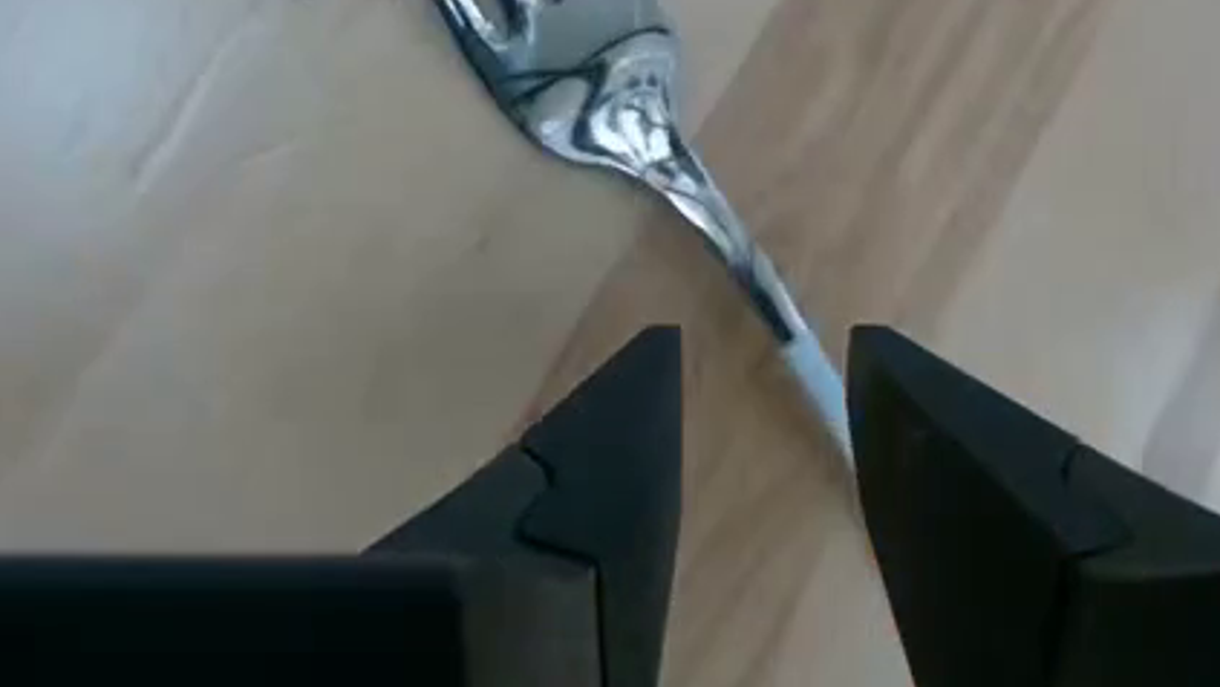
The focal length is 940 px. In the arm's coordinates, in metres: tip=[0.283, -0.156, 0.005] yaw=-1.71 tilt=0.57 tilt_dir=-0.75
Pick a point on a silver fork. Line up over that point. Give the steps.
Silver fork: pixel (575, 59)
Where the gripper would land: (690, 363)
Gap right in the picture ≈ -0.019 m
Gap up in the picture ≈ 0.043 m
Picture right, in the arm's axes = (cos(yaw), sin(yaw)) = (cos(-1.71), sin(-1.71)) = (-0.139, -0.990)
Picture up, in the arm's axes = (-sin(yaw), cos(yaw)) = (0.990, -0.139)
Move = gap right × picture right + gap up × picture up = -0.019 × (-0.139, -0.990) + 0.043 × (0.990, -0.139) = (0.045, 0.013) m
Goal = tip + move = (0.283, -0.156) + (0.045, 0.013) = (0.328, -0.143) m
Length of the move = √(0.045² + 0.013²) = 0.047 m
Lined up to begin with (within 0.02 m)? 0.047 ≥ 0.02, so no
